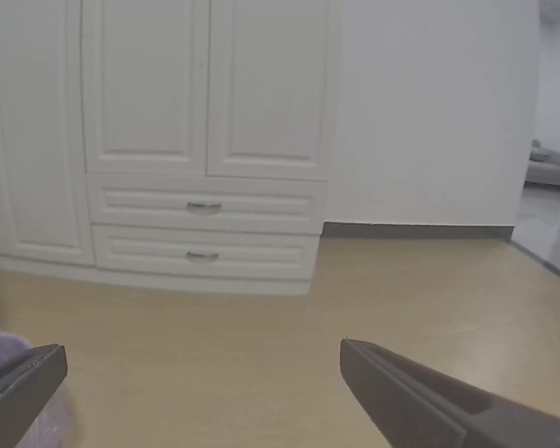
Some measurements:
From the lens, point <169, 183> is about 873 mm away.
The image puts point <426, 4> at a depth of 1284 mm.
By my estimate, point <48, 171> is 778 mm from the camera.
